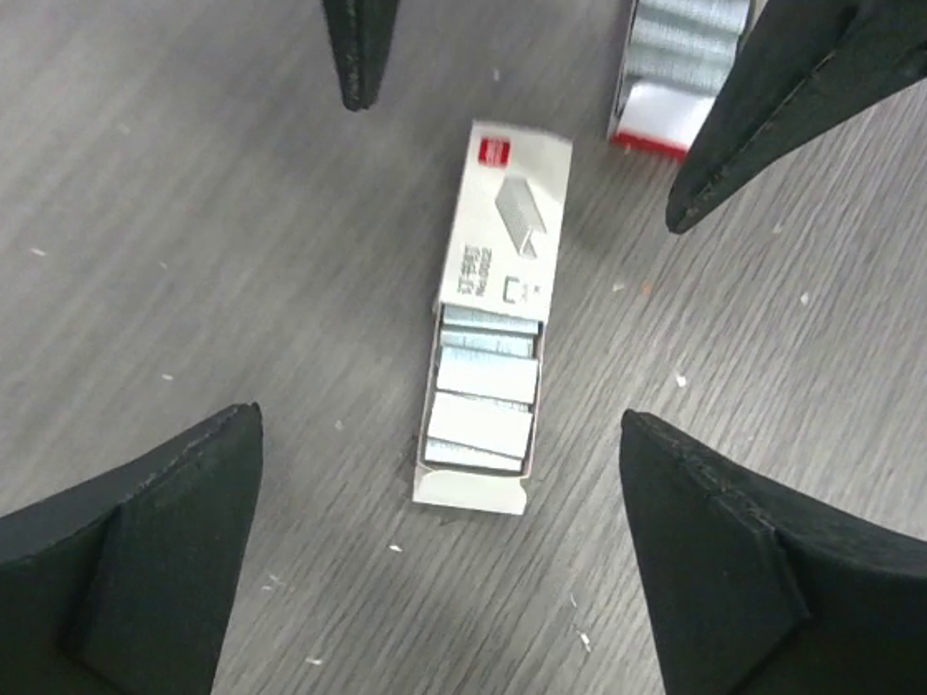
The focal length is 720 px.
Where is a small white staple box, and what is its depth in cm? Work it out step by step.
Pixel: (507, 222)
Edges: (468, 509), (515, 128)
Apparent size = √((515 − 468)² + (509 − 128)²) = 384 px
Real size ≈ 10.6 cm
Depth = focal length × real size / apparent size = 720 × 10.6 / 384 = 19.9 cm
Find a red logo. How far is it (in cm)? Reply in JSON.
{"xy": [494, 153], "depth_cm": 20.1}
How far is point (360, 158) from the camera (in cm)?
21.8
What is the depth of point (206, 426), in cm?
12.9
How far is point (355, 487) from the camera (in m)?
0.194
